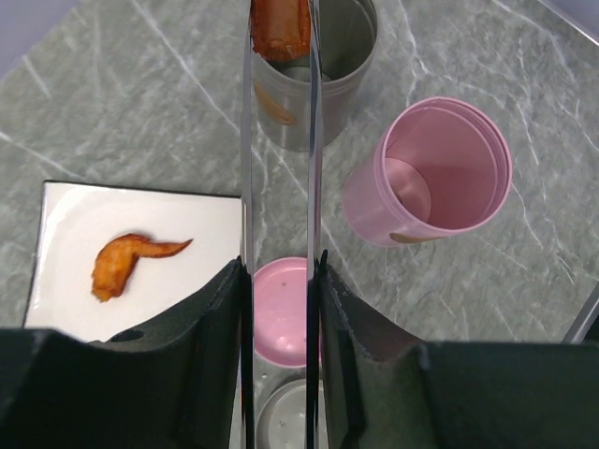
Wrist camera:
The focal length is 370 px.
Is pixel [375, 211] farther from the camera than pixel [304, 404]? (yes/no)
No.
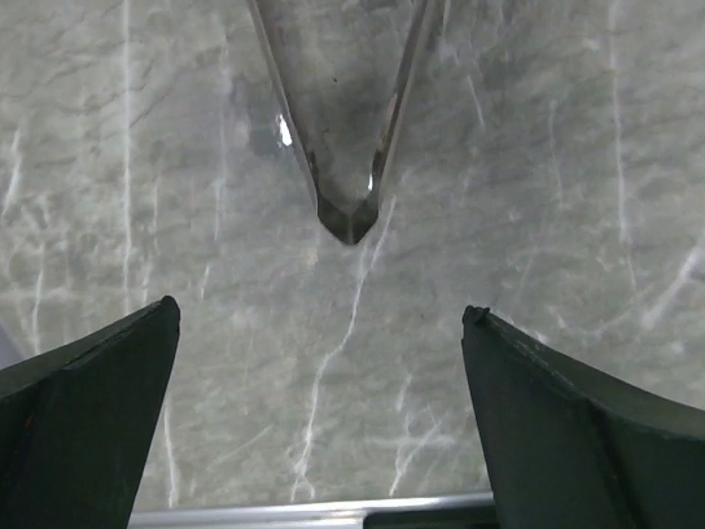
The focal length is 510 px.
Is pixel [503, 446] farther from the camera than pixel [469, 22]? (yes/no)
No.
